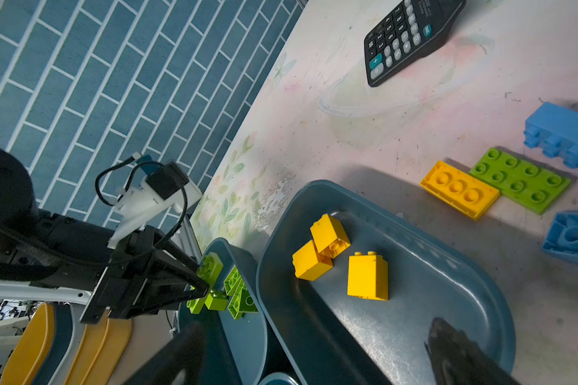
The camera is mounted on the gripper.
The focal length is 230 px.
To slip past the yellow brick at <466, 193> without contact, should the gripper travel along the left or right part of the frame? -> Left.
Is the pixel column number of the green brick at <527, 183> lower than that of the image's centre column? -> No.
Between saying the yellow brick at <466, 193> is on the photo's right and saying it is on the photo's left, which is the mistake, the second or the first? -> The second.
